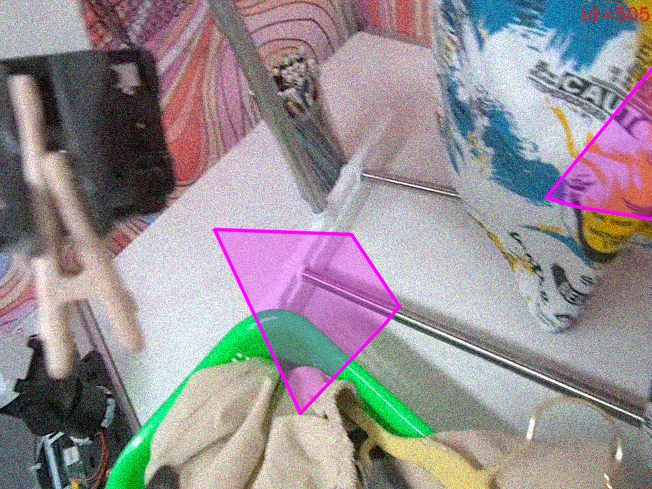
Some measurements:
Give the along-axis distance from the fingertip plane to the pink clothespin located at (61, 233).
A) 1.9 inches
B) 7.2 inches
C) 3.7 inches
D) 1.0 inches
A)
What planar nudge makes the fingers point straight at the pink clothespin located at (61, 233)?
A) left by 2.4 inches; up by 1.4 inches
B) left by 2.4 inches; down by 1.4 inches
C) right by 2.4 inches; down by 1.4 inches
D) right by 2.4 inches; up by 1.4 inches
A)
